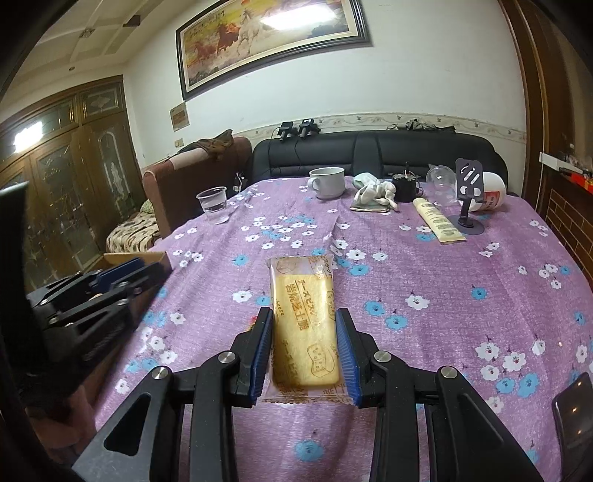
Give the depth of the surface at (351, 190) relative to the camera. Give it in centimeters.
approx. 56.6cm

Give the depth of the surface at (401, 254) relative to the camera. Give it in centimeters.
approx. 30.9cm

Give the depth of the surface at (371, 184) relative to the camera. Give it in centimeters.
approx. 45.8cm

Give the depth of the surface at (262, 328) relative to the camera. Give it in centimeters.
approx. 9.9cm

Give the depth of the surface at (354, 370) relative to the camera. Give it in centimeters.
approx. 7.4cm

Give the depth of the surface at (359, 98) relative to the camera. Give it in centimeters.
approx. 133.6cm

